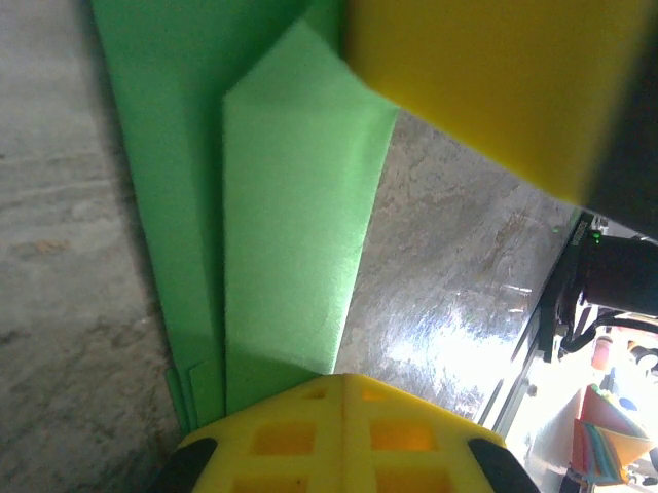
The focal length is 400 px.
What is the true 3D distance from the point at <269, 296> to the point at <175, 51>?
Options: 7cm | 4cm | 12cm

4cm

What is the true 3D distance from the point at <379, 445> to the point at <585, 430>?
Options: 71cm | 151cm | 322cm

71cm

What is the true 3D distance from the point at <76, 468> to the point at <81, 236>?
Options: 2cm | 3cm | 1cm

3cm

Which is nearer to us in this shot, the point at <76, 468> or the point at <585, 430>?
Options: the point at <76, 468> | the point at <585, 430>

the point at <76, 468>

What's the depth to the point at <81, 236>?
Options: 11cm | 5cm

5cm

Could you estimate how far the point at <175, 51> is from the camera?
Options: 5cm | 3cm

5cm

